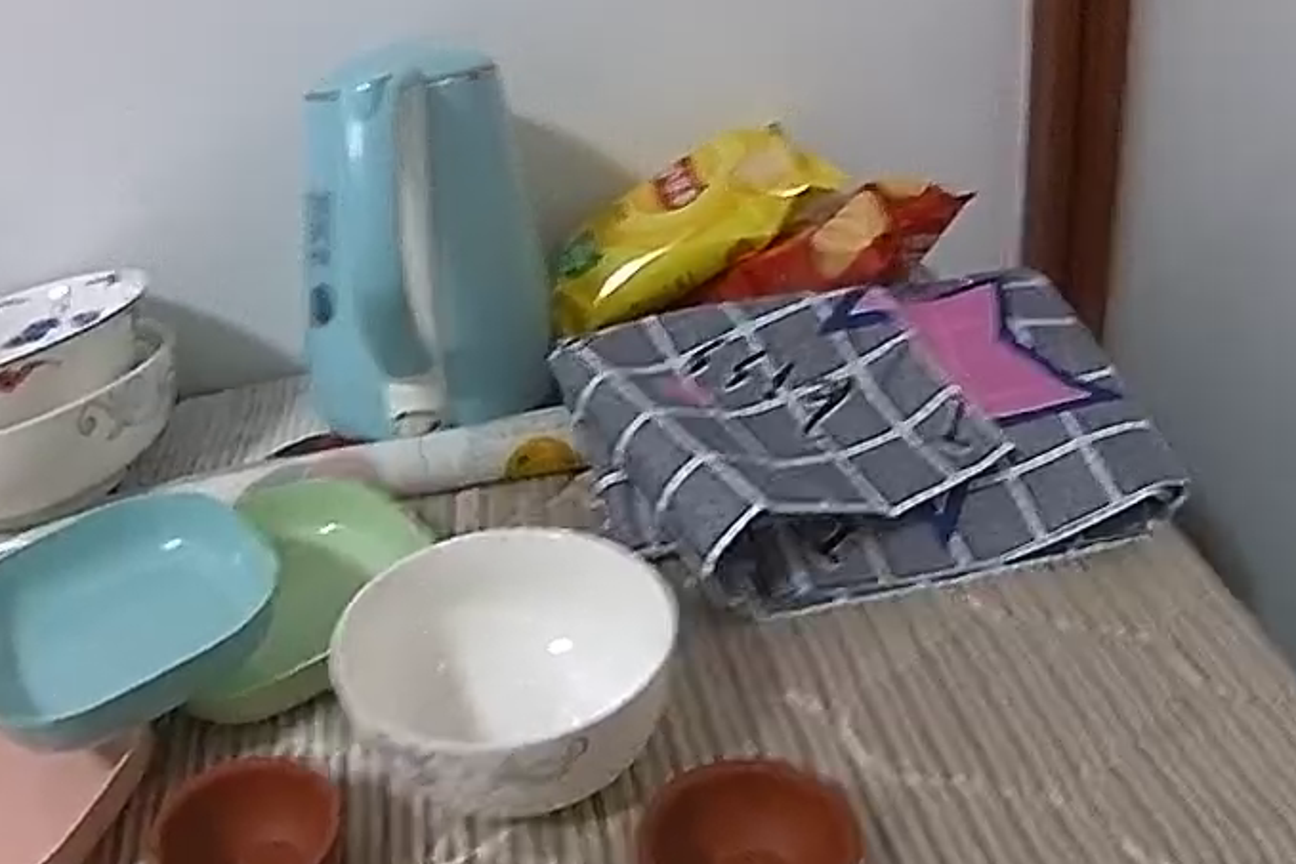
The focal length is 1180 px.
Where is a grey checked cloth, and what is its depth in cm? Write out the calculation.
Position in the image: (825, 449)
Edge pixels: (597, 488), (1123, 387)
Span in the image = √((1123 − 597)² + (488 − 387)²) = 536 px
True span ≈ 26.7 cm
Depth = focal length × true span ÷ span in the image = 1180 × 26.7 ÷ 536 = 58.8 cm
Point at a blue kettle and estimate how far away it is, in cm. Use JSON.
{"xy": [422, 258], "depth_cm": 56.1}
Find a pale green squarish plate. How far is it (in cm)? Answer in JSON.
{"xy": [338, 534], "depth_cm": 54.4}
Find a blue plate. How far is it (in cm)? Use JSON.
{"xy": [105, 620], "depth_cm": 45.7}
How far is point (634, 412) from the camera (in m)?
0.527
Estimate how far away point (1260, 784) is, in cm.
41.9
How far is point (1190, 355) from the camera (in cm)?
71.3
